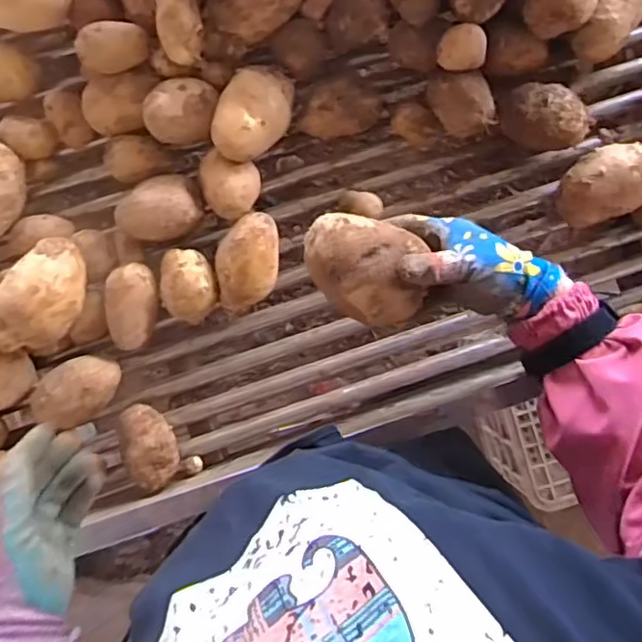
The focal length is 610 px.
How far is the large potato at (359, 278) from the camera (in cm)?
48.9
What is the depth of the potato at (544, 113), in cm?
62.6
